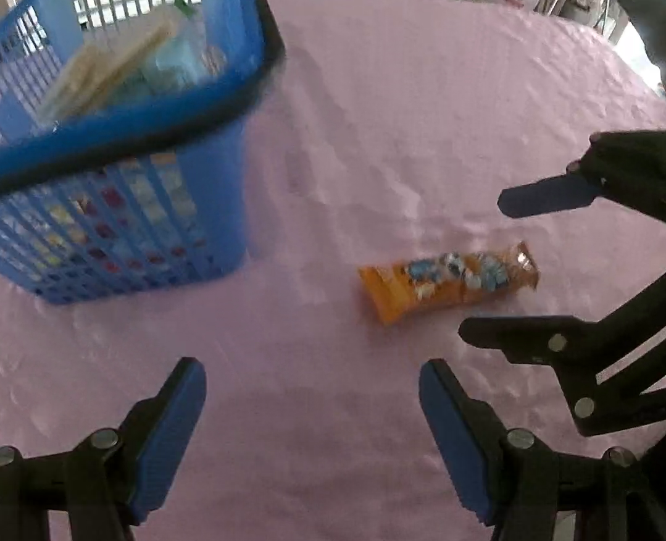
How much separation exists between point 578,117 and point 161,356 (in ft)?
1.463

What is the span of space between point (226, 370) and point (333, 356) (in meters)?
0.055

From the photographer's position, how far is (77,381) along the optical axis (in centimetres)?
16.7

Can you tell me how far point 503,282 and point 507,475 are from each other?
15.6cm

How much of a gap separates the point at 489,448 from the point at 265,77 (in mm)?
122

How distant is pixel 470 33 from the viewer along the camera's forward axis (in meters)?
0.388

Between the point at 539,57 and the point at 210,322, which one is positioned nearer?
the point at 210,322

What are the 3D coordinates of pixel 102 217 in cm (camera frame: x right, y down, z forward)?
(-9.2, -2.1, 13.1)

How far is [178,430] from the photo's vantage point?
87 mm

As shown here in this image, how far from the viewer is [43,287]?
16.8 cm

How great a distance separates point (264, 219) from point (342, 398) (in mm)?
115

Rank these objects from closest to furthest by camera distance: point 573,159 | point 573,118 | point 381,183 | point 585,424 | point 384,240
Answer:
point 585,424
point 384,240
point 381,183
point 573,159
point 573,118

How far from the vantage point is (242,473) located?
0.520ft

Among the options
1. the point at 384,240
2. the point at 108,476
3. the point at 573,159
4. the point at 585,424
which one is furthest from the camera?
the point at 573,159

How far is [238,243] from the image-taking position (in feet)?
0.611

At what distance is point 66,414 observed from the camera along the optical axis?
158mm

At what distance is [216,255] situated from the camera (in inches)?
7.26

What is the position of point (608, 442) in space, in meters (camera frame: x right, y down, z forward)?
(0.178, 0.110, 0.175)

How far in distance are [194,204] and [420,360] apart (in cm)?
13.6

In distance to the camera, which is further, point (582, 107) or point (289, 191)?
point (582, 107)

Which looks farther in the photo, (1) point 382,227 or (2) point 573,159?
(2) point 573,159

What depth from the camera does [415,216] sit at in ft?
0.782

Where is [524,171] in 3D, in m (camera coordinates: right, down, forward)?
(0.156, -0.079, 0.272)
